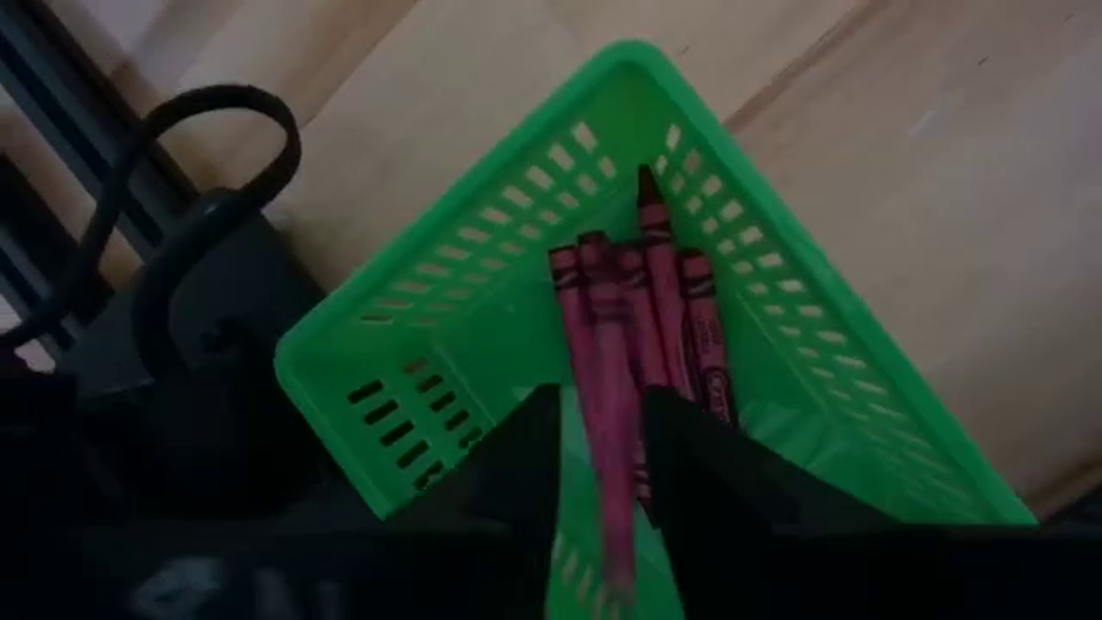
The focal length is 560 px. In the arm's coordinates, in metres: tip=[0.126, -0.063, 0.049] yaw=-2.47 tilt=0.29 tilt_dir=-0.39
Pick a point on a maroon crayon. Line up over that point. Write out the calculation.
Maroon crayon: at (606, 465)
Going straight down, the gripper lands at: (616, 365)
Gap right in the picture ≈ -0.003 m
Gap up in the picture ≈ -0.031 m
Picture right, in the arm's axes = (cos(yaw), sin(yaw)) = (cos(-2.47), sin(-2.47)) = (-0.783, -0.622)
Picture up, in the arm's axes = (-sin(yaw), cos(yaw)) = (0.622, -0.783)
Move = gap right * picture right + gap up * picture up = -0.003 * (-0.783, -0.622) + (-0.031) * (0.622, -0.783) = (-0.017, 0.026) m
Target = tip + move = (0.126, -0.063) + (-0.017, 0.026) = (0.109, -0.037) m
Length of the move = sqrt((-0.017)^2 + 0.026^2) = 0.031 m
Lined up before moving (within 0.02 m)? 0.031 >= 0.02, so no
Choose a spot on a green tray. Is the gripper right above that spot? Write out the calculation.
Green tray: at (519, 328)
Going straight down, the gripper lands at: (616, 365)
Gap right in the picture ≈ -0.032 m
Gap up in the picture ≈ 0.008 m
Picture right, in the arm's axes = (cos(yaw), sin(yaw)) = (cos(-2.47), sin(-2.47)) = (-0.783, -0.622)
Picture up, in the arm's axes = (-sin(yaw), cos(yaw)) = (0.622, -0.783)
Move = gap right * picture right + gap up * picture up = -0.032 * (-0.783, -0.622) + 0.008 * (0.622, -0.783) = (0.030, 0.014) m
Target = tip + move = (0.126, -0.063) + (0.030, 0.014) = (0.156, -0.049) m
Length of the move = sqrt(0.030^2 + 0.014^2) = 0.033 m
Lined up (within 0.02 m)? 0.033 >= 0.02, so no
